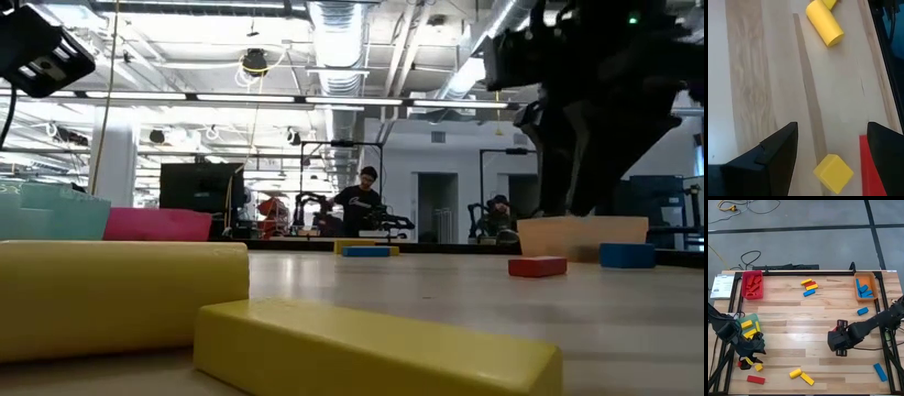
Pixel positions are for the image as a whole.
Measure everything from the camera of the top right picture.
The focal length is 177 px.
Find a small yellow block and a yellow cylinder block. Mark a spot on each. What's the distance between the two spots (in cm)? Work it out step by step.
Small yellow block: pixel (833, 173), depth ≈ 18.8 cm
Yellow cylinder block: pixel (824, 23), depth ≈ 23.8 cm
Gap in the image plane ≈ 18.2 cm
Depth gap = 23.8 − 18.8 = 5.0 cm
Distance = √(gap in the image plane² + depth gap²) = √(18.2² + 5.0²) = 18.9 cm
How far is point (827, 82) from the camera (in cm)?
24.7
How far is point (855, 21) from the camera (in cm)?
28.9
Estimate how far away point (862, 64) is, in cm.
27.3
